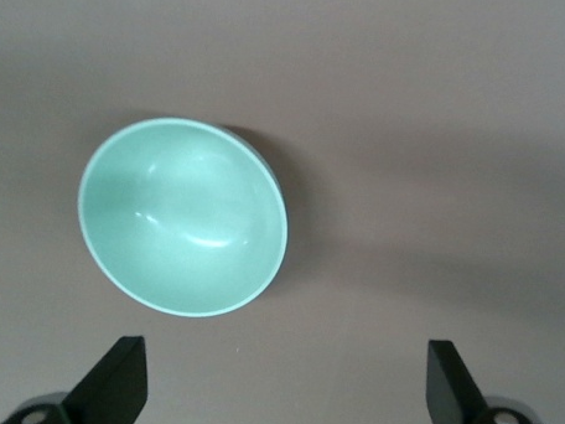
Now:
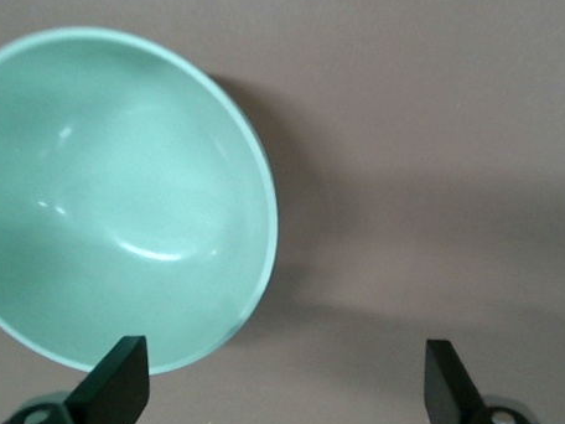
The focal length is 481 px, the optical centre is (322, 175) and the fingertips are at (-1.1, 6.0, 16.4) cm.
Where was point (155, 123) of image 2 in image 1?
[204, 161]
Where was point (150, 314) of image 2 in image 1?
[203, 279]
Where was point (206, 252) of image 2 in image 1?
[239, 242]
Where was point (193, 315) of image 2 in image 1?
[231, 281]
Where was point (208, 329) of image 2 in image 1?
[241, 290]
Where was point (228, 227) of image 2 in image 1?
[253, 225]
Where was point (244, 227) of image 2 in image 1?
[264, 225]
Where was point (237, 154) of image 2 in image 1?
[258, 179]
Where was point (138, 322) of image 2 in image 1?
[195, 285]
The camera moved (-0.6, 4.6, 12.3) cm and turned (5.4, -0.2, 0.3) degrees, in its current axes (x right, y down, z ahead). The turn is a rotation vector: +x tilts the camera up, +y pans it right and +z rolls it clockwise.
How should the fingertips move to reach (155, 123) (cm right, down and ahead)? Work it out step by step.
In image 1: (204, 161)
Lens distortion: small
With the camera's turn undone = (204, 161) rotated by (-5.4, 0.2, -0.3) degrees = (206, 207)
Shift in y = 207 - 123 = 84 px
Pixels from centre = 207 - 175 = 32 px
Depth = (focal length * move down - pixels from centre * move ahead) / shift = (481 * 4.6 - 32 * 12.3) / 84 = (2212.6 - 393.6) / 84 = 1819 / 84 = 21.7 cm
Right of the camera = (x - centre x) * depth / focal length = (155 - 322) * 21.7 / 481 = -7.5 cm
Down from the camera = (y - centre y) * depth / focal length = (123 - 175) * 21.7 / 481 = -2.3 cm
From the fingertips = (right, down, depth) - fingertips = (-7.5, -2.3, 21.7) - (-1.1, 6.0, 16.4) = (-6.4, -8.3, 5.3) cm
Between the fingers? no
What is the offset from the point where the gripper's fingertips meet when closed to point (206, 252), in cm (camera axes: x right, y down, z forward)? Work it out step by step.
In image 1: (239, 242)
Lens distortion: small
With the camera's turn undone = (239, 242) rotated by (-5.4, 0.2, -0.3) degrees = (240, 289)
Shift in y = 289 - 252 = 37 px
Pixels from centre = 289 - 175 = 114 px
Depth = (focal length * move down - pixels from centre * move ahead) / shift = (481 * 4.6 - 114 * 12.3) / 37 = (2212.6 - 1402.2) / 37 = 810.4 / 37 = 21.9 cm
Right of the camera = (x - centre x) * depth / focal length = (206 - 322) * 21.9 / 481 = -5.3 cm
Down from the camera = (y - centre y) * depth / focal length = (252 - 175) * 21.9 / 481 = 3.5 cm
From the fingertips = (right, down, depth) - fingertips = (-5.3, 3.5, 21.9) - (-1.1, 6.0, 16.4) = (-4.2, -2.5, 5.5) cm
Between the fingers? no
